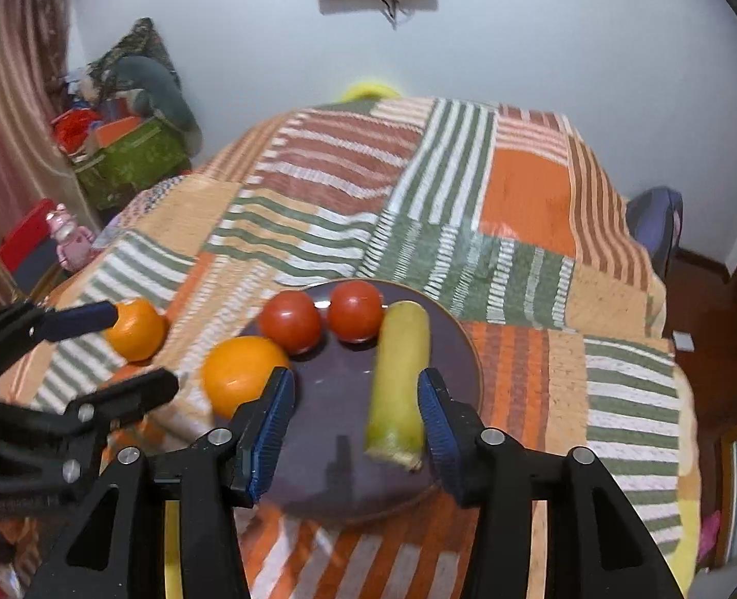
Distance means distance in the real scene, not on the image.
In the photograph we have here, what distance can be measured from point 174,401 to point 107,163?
1.345 metres

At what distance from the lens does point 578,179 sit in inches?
13.83

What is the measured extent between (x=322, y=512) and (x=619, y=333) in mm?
328

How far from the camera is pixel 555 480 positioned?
0.208ft

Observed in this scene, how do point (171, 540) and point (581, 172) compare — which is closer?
point (171, 540)

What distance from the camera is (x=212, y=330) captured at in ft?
0.854

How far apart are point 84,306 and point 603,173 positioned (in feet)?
2.082

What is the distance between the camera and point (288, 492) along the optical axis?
0.165 metres

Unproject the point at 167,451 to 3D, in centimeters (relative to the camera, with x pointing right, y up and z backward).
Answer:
(-15.1, -11.6, -18.6)

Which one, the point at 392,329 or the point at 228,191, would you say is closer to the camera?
the point at 392,329

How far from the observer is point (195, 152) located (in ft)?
4.442

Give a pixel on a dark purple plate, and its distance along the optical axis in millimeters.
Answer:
(332,436), 198 millimeters

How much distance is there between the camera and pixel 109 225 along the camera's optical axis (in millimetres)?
773

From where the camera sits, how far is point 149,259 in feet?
1.068

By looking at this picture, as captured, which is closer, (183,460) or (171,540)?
(183,460)

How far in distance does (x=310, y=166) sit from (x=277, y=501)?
36.5 centimetres

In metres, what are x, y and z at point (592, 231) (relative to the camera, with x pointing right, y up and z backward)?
(0.282, 0.084, -0.318)

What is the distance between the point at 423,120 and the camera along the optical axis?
0.423 metres
